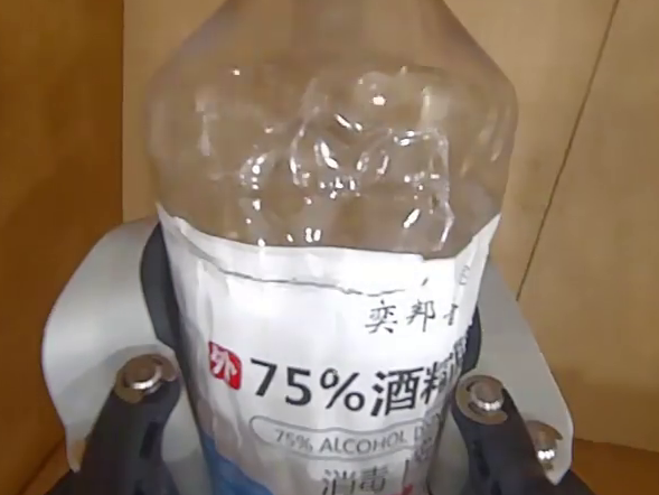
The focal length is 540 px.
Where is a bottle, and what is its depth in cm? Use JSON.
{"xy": [329, 133], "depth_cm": 7.7}
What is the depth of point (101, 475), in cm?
7.8
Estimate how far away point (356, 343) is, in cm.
8.5
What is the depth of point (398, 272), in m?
0.081
